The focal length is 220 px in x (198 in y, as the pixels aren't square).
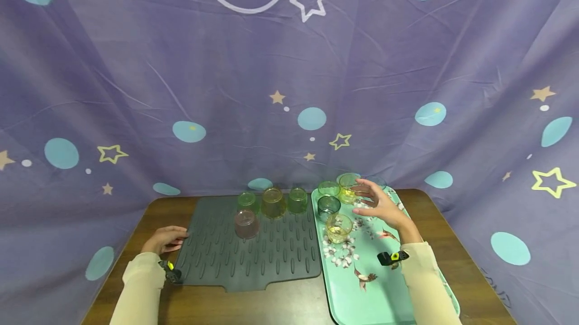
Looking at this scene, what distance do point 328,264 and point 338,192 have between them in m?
0.25

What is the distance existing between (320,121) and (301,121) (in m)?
0.05

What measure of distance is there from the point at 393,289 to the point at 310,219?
0.970ft

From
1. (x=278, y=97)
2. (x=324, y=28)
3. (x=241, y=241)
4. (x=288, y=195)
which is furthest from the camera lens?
(x=288, y=195)

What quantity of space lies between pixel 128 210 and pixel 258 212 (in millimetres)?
378

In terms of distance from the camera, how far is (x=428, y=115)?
1.881ft

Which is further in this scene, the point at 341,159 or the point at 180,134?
the point at 341,159

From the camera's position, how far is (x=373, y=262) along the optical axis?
59.6 centimetres

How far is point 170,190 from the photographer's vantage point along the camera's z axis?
2.410 feet

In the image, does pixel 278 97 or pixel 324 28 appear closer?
pixel 324 28

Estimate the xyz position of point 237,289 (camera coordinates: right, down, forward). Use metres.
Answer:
(-0.147, 0.357, 0.547)

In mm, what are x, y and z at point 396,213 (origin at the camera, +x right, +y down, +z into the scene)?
(230, 129, 490)

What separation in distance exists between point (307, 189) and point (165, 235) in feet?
1.50

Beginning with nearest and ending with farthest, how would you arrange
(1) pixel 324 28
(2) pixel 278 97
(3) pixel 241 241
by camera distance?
(1) pixel 324 28 → (2) pixel 278 97 → (3) pixel 241 241

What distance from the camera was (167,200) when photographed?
2.597 ft

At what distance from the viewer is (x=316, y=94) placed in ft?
1.63

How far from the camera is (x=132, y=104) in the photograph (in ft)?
1.49

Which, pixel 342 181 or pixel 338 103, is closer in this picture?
pixel 338 103

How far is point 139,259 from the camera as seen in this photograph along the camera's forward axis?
45.6 centimetres

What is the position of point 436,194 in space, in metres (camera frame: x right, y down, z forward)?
(0.496, 0.125, 0.758)

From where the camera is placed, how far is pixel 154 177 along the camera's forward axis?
26.89 inches

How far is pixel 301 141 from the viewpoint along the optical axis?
600mm

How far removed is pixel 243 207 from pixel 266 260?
18.5cm
